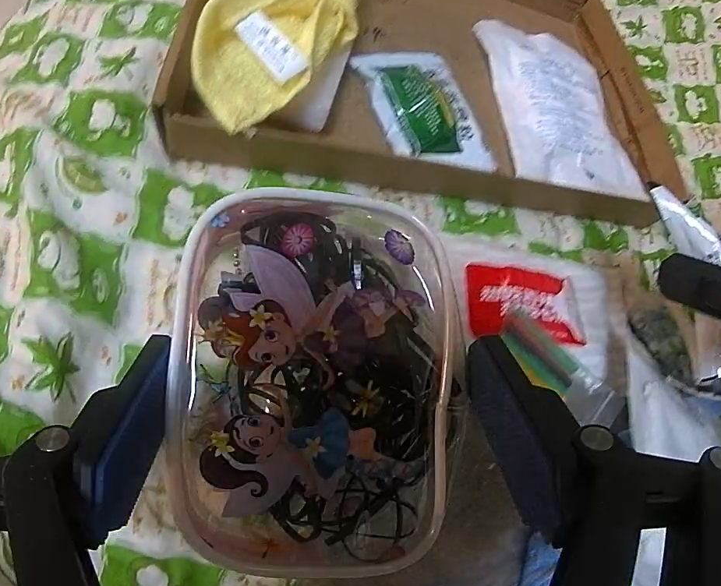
Input: At what distance from the camera does the green-checked quilt at x=37, y=266 appear, in centimetres? Return JSON.
Output: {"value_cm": 14.7}
Input: Estimate the real-world distance between the green-checked quilt at x=37, y=266 and the spot at x=320, y=178. Answer in centimetres. Return JSON.
Output: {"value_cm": 12.7}
Input: Looking at this photo, what's the depth of the spot at x=422, y=126, in centimetres? Return JSON.
Output: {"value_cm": 22.7}
